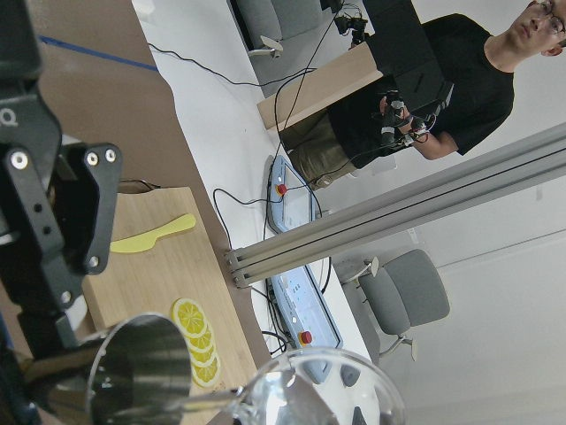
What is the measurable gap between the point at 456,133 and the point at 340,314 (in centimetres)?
81.4

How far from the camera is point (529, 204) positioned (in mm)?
2202

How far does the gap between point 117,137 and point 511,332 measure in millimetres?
2466

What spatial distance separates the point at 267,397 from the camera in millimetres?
127

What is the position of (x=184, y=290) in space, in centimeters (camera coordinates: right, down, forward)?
(-14.3, 11.4, 58.5)

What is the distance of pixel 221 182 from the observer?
99.8 cm

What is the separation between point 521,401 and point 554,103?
5.564 ft

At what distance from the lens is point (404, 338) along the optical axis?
2.385m

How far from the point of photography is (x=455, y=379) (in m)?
2.511

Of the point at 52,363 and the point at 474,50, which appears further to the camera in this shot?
the point at 474,50

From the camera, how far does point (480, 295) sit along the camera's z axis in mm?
2377

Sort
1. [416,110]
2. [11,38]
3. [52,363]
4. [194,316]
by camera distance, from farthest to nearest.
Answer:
[416,110] > [194,316] > [52,363] > [11,38]

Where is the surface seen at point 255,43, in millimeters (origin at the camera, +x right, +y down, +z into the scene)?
(-162, -933, 2282)

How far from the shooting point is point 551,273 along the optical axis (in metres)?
2.215

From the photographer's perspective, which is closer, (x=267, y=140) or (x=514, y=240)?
(x=267, y=140)

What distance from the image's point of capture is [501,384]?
2415 mm

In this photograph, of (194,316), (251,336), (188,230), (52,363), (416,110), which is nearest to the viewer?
(52,363)

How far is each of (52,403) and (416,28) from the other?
121.5 cm

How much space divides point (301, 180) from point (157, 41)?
0.595m

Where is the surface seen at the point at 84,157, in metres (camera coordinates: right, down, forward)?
(-0.083, -0.022, 0.170)

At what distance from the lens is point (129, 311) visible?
49.6 centimetres

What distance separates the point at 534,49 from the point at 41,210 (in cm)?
159.4

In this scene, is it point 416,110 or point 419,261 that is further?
point 419,261
